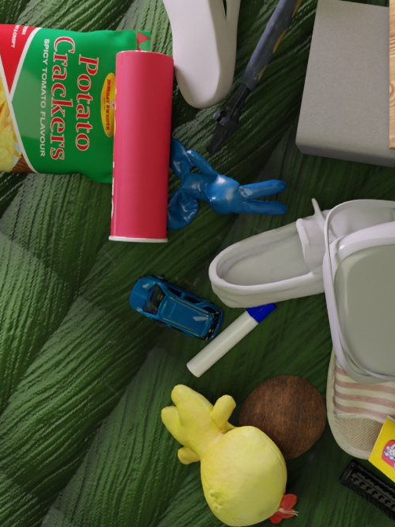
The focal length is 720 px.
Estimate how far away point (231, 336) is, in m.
0.891
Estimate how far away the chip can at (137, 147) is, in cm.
86.1
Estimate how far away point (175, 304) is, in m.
0.877
